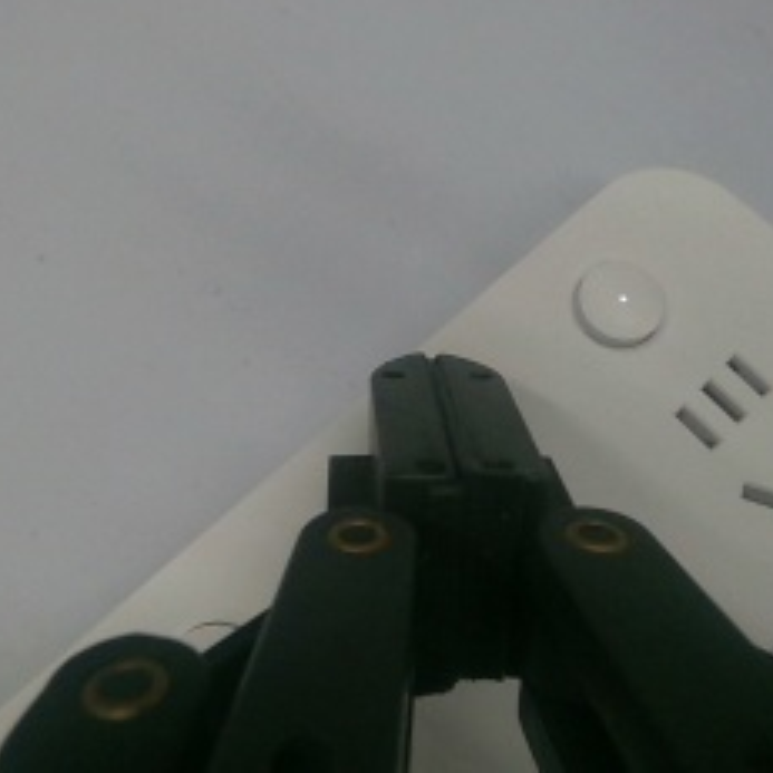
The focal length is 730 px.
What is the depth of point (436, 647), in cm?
7.3
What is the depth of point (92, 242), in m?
0.154
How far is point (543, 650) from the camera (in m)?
0.066
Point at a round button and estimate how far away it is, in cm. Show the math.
Pixel: (617, 302)
Edges: (586, 273), (650, 337)
Apparent span = √((650 − 586)² + (337 − 273)²) = 91 px
Real span ≈ 1.4 cm
Distance from the camera = focal length × real span ÷ apparent span = 730 × 1.4 ÷ 91 = 11.2 cm
